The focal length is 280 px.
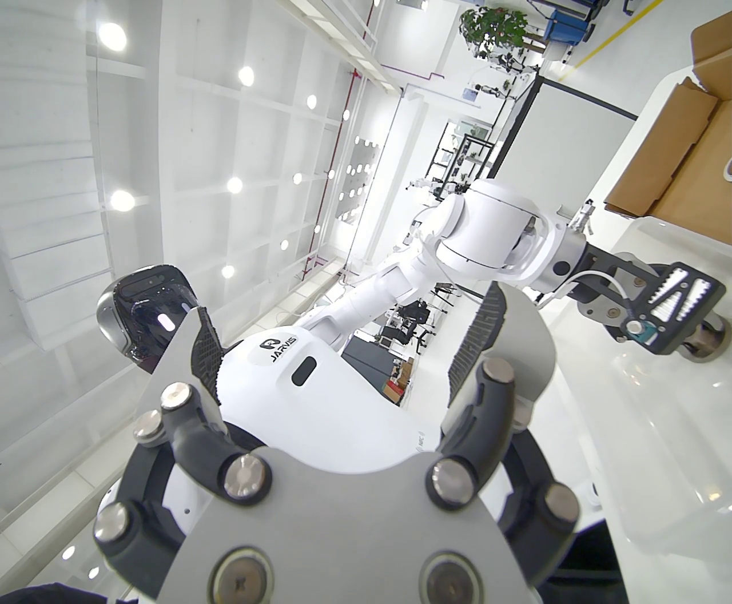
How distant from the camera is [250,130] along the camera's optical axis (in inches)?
178.11

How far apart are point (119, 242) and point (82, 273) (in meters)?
0.62

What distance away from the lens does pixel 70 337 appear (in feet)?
12.35

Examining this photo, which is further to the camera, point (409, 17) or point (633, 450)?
point (409, 17)

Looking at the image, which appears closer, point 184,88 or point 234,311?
point 184,88

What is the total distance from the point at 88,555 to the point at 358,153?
28.603ft

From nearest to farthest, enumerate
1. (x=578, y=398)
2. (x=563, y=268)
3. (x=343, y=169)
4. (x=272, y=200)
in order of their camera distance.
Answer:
(x=563, y=268) < (x=578, y=398) < (x=272, y=200) < (x=343, y=169)

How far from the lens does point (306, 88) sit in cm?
508.2

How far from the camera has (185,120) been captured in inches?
141.91

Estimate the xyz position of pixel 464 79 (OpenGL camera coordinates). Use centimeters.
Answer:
(227.6, 425.2, -525.5)

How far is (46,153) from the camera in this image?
2.69m

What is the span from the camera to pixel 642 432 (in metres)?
0.28

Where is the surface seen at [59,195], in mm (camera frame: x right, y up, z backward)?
(-3321, 1106, -2983)

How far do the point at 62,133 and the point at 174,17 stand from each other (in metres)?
1.81

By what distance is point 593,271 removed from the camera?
0.807ft

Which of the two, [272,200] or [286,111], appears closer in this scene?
[286,111]

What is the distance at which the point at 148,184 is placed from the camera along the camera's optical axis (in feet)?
12.21

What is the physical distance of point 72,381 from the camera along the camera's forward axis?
4071 mm

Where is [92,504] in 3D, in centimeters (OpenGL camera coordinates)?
(-418.5, -346.0, -416.3)

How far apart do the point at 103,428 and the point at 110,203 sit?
13.768 ft

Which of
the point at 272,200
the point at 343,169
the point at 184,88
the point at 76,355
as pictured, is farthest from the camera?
the point at 343,169

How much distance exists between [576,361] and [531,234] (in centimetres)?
30.0

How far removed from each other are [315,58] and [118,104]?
11.583ft
